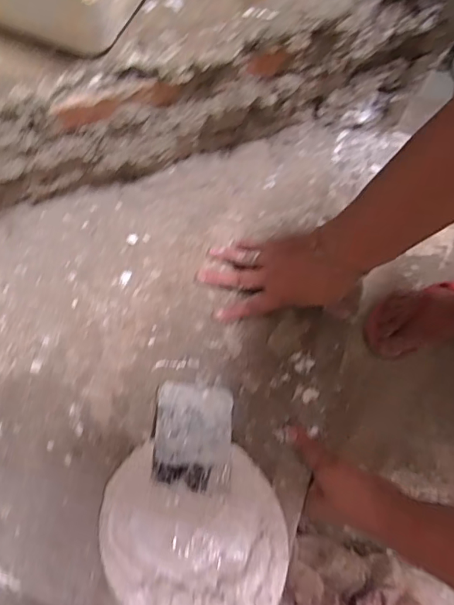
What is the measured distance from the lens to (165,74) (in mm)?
392

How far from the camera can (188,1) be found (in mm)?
397

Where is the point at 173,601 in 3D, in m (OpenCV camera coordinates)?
(-0.058, 0.263, 0.450)

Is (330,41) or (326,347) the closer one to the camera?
(330,41)

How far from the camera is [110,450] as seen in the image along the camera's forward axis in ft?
1.59

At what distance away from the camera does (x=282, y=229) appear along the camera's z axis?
59.5cm

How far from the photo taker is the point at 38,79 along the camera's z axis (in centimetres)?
35.3

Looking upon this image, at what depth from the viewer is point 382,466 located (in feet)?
2.62

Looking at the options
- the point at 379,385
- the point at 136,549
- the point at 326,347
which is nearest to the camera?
the point at 136,549

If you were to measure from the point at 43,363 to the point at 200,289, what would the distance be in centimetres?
19.9

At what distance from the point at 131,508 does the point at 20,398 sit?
15.7 centimetres

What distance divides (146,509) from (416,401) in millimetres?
511

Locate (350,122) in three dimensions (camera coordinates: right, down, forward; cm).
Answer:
(15.0, -23.9, 62.1)

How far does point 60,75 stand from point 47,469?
38.8 centimetres

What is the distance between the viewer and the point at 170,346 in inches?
20.97

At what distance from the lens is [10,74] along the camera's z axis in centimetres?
34.9

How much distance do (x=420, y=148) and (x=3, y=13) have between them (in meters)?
0.36

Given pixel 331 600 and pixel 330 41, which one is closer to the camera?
pixel 330 41

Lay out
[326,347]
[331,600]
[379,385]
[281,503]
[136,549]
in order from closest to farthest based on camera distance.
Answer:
[136,549], [281,503], [326,347], [331,600], [379,385]

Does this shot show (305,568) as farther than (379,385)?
No

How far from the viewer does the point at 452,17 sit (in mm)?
501

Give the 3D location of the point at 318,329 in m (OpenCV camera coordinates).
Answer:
(0.092, 0.024, 0.571)

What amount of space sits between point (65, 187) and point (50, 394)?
23.4 cm
